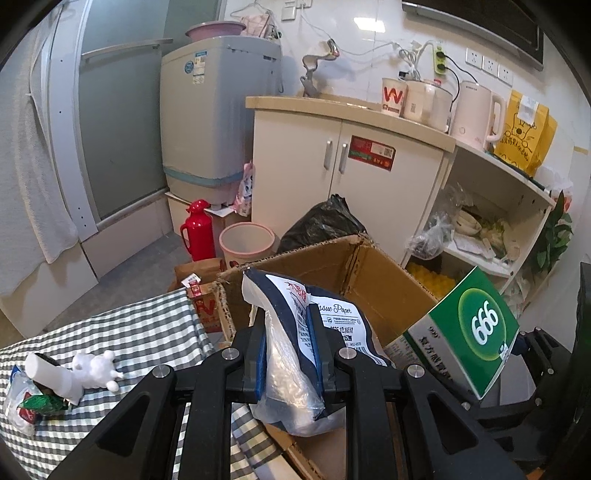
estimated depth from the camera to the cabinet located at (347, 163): 68.8 centimeters.
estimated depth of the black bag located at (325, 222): 73.4 centimeters.
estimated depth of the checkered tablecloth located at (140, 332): 26.3 centimeters.
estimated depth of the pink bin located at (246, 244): 99.8 centimeters.
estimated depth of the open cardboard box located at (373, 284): 32.8 centimeters.
